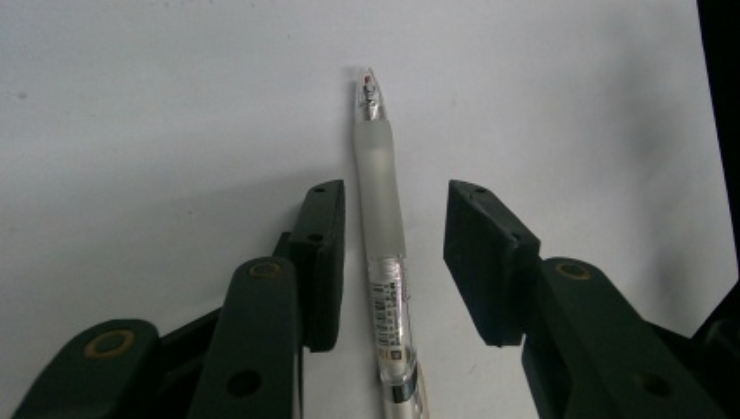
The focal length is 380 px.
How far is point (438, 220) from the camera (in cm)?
12.8
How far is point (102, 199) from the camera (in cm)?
7.4
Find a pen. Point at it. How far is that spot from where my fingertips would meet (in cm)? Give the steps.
Where the fingertips would meet: at (404, 231), depth ≈ 11.2 cm
Pen: at (383, 262), depth ≈ 10.6 cm
Forward = object depth - fingertip depth = 10.6 - 11.2 = -0.6 cm
Right of the fingertips ≈ -0.7 cm
Down from the fingertips ≈ 0.8 cm
Straight-line distance = √(forward² + right² + down²) = √((-0.6)² + (-0.7)² + 0.8²) = 1.2 cm
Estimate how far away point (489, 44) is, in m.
0.14
